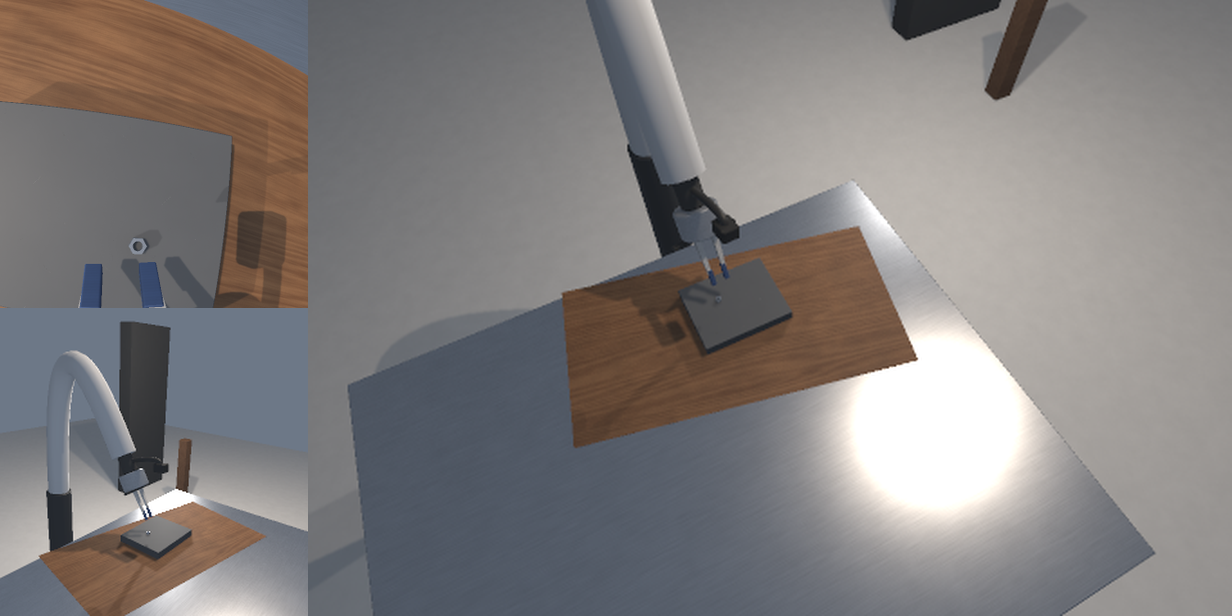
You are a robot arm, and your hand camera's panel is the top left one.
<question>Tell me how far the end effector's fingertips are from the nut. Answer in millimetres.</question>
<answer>Around 39 mm</answer>
